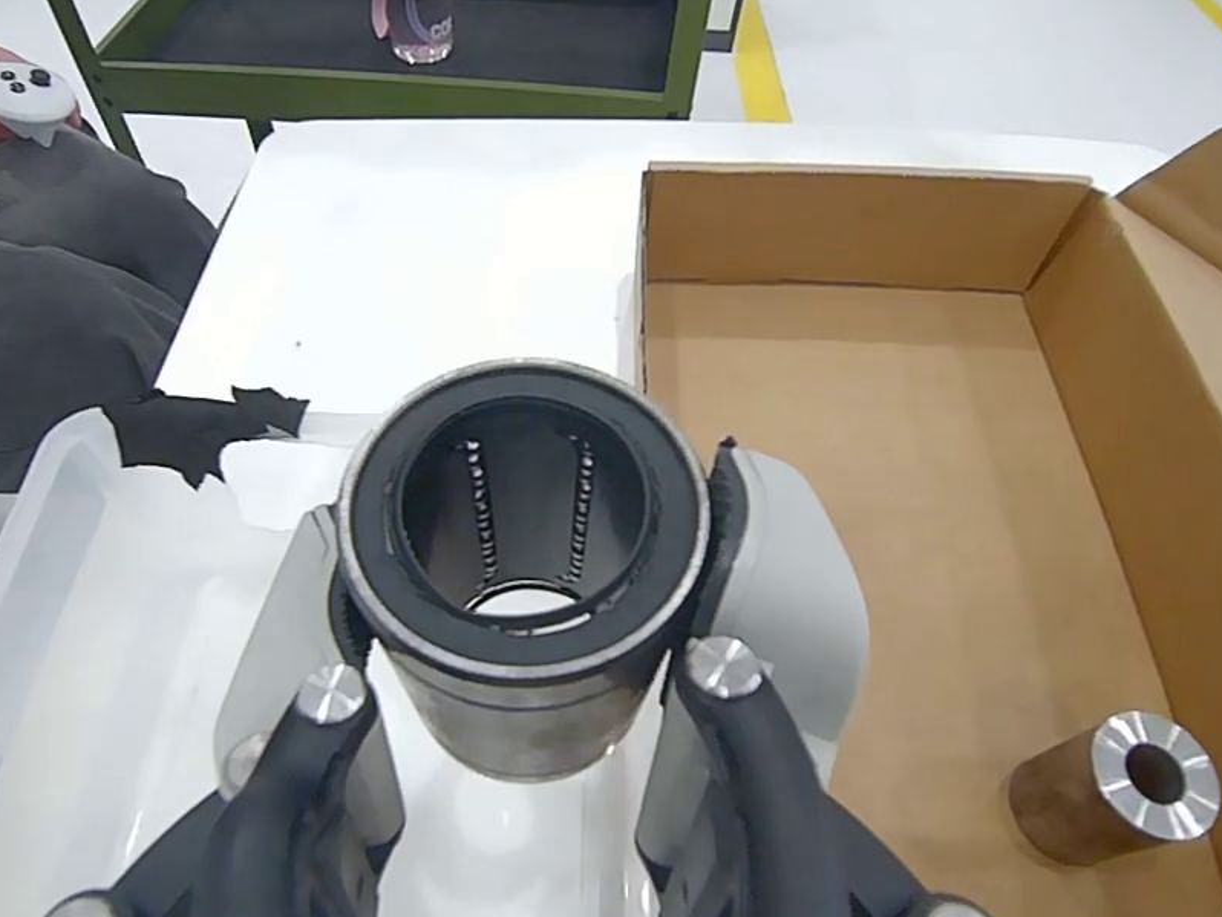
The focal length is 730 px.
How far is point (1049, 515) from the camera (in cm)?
31.0
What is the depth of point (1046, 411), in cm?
33.8
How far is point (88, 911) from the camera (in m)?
0.069
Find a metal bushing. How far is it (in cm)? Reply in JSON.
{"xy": [1118, 790], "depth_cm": 20.5}
